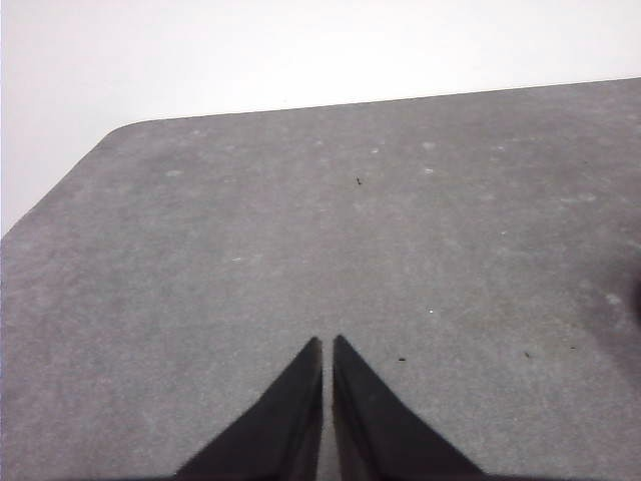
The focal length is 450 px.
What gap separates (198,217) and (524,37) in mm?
557

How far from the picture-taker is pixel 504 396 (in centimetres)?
24.7

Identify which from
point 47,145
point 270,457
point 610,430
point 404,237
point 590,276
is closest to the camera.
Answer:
point 270,457

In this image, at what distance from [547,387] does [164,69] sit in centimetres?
64.3

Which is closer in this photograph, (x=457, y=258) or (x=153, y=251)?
(x=457, y=258)

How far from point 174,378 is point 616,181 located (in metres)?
0.43

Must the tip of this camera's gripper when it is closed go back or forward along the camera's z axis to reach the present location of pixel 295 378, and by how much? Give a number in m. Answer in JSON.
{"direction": "back", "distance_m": 0.025}

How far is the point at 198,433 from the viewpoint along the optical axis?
241 mm

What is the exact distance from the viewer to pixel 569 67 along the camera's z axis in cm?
70.9

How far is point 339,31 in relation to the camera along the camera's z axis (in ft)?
2.16

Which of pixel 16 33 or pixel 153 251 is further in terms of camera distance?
pixel 16 33

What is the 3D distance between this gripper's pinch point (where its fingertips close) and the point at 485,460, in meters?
0.14

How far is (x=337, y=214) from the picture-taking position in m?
0.42

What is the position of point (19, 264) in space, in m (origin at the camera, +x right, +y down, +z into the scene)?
(-0.267, 0.020, 0.395)

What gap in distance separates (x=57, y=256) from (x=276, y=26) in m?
0.43

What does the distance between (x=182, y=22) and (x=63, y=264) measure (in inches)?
16.13

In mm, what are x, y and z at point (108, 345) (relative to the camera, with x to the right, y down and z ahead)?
(-145, 69, 303)

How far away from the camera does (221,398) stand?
0.26m

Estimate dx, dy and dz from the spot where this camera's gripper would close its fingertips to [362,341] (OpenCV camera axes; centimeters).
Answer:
(2.1, 3.4, 16.5)

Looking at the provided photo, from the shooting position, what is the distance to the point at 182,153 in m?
0.59

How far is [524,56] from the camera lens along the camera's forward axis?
2.281 feet

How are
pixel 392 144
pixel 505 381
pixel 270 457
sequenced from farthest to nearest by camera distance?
pixel 392 144, pixel 505 381, pixel 270 457

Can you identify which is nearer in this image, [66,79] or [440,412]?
[440,412]

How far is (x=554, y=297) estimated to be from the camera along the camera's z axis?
0.31 m

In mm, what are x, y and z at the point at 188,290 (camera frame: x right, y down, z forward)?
(-106, 37, 346)

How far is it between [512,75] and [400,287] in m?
0.53

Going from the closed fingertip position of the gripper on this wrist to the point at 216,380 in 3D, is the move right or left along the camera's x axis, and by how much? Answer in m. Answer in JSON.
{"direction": "left", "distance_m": 0.067}
